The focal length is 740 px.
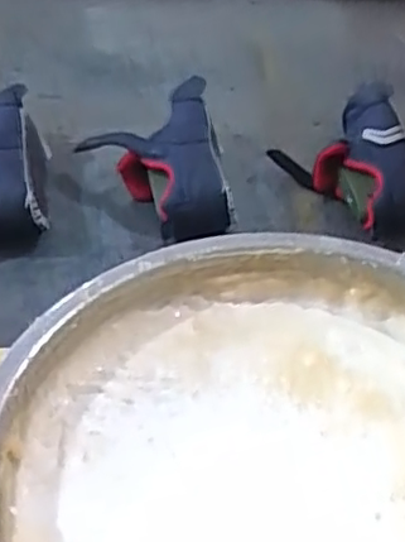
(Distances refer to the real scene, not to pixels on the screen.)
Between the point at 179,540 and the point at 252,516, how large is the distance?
0.136 ft

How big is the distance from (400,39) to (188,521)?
2.538 ft

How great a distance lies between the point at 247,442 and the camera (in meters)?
0.425

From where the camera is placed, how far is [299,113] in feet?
2.877

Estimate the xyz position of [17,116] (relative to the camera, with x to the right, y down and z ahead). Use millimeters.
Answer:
(-172, -141, 727)

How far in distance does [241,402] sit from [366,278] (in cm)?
12.4

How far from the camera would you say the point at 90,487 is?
40.2cm

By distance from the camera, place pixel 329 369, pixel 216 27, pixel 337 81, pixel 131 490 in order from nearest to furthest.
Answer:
pixel 131 490
pixel 329 369
pixel 337 81
pixel 216 27

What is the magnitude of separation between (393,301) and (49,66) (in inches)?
23.89

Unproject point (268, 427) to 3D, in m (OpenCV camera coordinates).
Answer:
(0.039, 0.093, 0.433)

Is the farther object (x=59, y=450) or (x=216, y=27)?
(x=216, y=27)

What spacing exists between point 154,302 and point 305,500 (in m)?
0.165

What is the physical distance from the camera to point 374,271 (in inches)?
19.33

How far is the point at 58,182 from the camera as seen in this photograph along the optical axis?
78.2 cm

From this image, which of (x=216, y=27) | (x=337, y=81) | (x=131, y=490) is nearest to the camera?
(x=131, y=490)

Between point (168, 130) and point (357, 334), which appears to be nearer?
point (357, 334)

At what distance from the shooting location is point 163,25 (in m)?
0.999

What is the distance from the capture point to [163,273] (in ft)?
1.590

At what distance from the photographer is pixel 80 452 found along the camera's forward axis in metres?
0.417

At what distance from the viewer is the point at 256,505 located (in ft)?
1.294

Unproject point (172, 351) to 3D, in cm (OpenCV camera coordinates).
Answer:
(-1.9, 5.2, 47.6)

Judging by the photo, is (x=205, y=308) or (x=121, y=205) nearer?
(x=205, y=308)

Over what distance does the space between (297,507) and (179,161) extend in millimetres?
397
